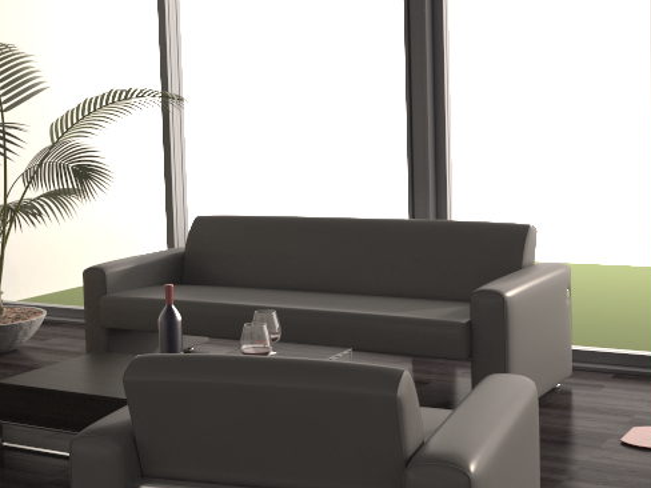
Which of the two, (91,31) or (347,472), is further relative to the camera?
(91,31)

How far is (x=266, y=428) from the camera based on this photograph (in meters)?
2.57

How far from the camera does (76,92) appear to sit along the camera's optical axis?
8369 millimetres

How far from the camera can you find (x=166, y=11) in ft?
21.4

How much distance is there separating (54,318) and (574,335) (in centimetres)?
306

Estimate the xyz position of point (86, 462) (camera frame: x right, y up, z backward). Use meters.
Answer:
(-0.54, -0.49, -2.68)

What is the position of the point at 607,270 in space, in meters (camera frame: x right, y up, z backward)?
(2.03, -0.18, -8.61)

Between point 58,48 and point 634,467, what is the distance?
215 inches

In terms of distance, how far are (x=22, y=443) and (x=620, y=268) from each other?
5.32m

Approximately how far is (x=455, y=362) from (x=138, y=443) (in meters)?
3.24

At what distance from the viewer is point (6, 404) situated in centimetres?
445

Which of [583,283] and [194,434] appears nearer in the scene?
[194,434]

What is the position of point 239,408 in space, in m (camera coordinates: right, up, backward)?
(-0.19, -0.36, -2.57)

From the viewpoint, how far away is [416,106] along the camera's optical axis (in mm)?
5788

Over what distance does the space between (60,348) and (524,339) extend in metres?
2.73

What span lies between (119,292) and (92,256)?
10.5ft

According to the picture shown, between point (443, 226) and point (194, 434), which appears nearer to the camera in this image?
point (194, 434)

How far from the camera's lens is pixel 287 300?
511 cm

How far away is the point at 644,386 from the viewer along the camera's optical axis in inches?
205

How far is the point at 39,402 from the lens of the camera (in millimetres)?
4370

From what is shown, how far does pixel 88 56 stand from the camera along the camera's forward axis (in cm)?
847

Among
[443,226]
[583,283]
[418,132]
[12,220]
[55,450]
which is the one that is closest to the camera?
[55,450]

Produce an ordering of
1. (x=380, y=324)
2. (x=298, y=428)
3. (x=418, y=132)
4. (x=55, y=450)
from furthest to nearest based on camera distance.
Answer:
(x=418, y=132) → (x=380, y=324) → (x=55, y=450) → (x=298, y=428)
